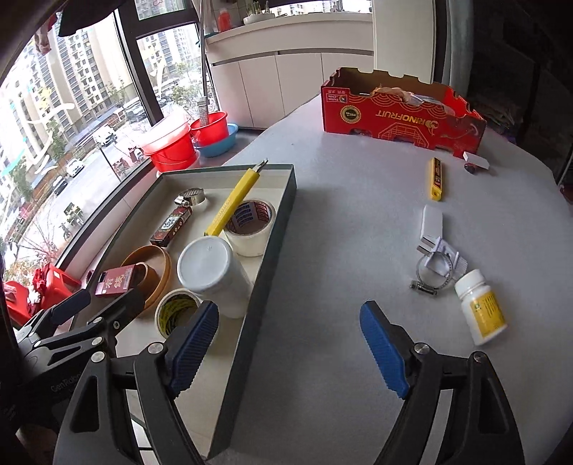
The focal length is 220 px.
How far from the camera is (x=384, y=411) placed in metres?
0.119

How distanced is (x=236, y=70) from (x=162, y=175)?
1.342 metres

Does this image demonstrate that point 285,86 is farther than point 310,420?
Yes

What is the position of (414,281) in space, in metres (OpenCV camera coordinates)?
(0.111, 0.032, 0.172)

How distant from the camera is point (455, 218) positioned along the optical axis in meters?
0.212

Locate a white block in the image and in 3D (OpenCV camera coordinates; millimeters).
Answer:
(432, 221), at (153, -25, 201)

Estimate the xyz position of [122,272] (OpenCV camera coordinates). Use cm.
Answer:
(-17.5, 2.9, 18.2)

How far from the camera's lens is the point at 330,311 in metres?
0.175

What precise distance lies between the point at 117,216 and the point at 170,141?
2.048 ft

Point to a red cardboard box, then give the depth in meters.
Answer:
[401, 111], 0.270 meters

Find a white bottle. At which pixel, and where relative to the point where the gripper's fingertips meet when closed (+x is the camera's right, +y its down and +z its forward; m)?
(215, 275), offset (-0.044, -0.019, -0.007)

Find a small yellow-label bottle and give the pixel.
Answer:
(484, 311)

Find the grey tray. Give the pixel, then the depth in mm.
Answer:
(276,257), 207 mm

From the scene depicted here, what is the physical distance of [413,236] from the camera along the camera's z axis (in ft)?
0.679

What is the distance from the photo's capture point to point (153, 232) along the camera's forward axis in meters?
0.252

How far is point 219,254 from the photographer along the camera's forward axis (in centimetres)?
13.1

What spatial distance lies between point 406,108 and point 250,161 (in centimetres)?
26.6

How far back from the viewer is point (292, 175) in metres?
0.234

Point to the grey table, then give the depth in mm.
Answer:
[358,214], 233 mm

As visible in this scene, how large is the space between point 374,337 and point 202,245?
0.114 metres

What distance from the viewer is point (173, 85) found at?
1.109m

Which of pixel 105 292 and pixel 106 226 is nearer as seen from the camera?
pixel 105 292

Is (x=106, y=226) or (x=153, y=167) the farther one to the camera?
(x=153, y=167)
